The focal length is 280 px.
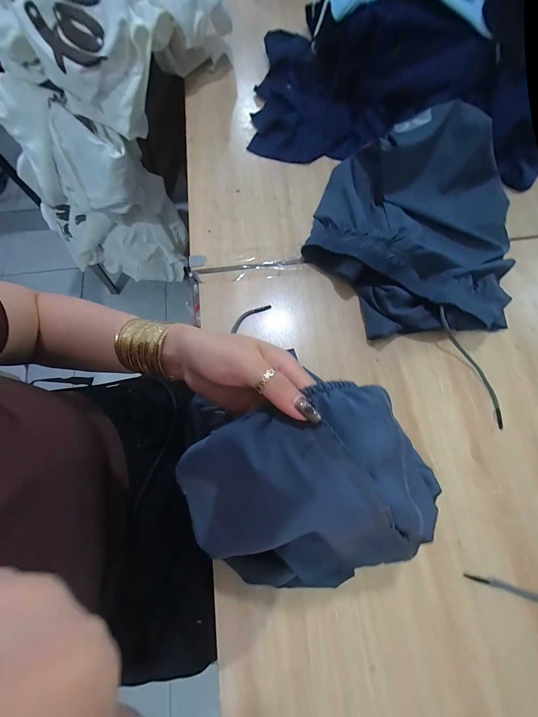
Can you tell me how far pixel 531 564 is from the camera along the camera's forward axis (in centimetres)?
33.4

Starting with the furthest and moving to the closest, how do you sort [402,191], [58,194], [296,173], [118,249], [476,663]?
1. [118,249]
2. [58,194]
3. [296,173]
4. [402,191]
5. [476,663]

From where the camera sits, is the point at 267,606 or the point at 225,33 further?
the point at 225,33

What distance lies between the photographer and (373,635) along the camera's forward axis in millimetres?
315

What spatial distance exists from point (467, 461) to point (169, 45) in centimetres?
85.2

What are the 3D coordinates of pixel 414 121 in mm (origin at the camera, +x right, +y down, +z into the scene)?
(235, -383, 455)

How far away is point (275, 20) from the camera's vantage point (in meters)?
0.72

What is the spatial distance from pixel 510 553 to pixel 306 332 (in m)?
0.37

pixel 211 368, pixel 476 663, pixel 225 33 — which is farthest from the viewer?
pixel 225 33

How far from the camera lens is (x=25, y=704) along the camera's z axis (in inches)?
7.26

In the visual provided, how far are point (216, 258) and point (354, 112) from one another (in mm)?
392

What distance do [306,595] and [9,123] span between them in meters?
1.05

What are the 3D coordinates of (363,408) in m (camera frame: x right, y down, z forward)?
(0.060, 0.032, 0.180)

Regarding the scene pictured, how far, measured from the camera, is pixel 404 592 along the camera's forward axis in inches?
12.71

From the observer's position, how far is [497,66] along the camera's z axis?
430mm

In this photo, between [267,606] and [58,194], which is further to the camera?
[58,194]

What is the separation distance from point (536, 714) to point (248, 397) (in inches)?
17.95

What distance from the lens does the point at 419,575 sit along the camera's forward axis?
329mm

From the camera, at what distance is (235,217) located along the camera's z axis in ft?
1.63

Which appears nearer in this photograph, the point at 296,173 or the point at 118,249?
the point at 296,173

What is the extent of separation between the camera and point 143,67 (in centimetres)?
51.7

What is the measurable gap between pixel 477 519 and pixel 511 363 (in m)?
0.23

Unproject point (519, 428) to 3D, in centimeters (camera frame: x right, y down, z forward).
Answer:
(34.0, 9.5, 38.3)
